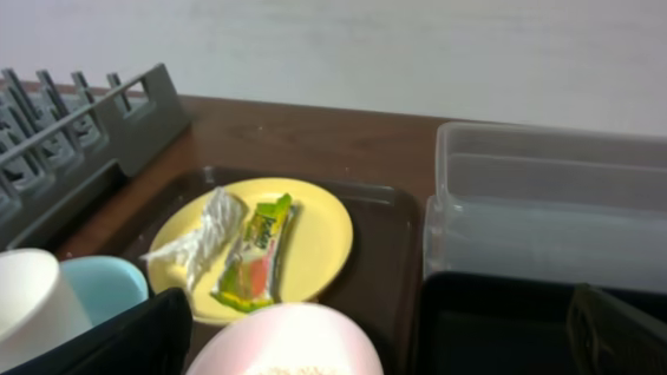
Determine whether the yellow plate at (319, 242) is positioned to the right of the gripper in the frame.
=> Nope
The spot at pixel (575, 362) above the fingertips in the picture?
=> Nope
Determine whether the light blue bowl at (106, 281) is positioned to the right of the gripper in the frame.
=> Nope
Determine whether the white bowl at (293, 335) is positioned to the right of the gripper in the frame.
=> Nope
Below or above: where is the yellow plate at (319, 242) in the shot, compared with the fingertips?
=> Above
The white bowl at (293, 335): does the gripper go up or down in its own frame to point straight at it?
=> Down
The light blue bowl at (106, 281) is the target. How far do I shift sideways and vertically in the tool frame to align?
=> Left by 21.4 centimeters, down by 13.0 centimeters
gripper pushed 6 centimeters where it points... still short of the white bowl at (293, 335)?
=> Yep
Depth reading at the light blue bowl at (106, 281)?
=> Around 30.5 centimeters
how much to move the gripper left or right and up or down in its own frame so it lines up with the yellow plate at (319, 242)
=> Left by 5.3 centimeters, down by 14.2 centimeters
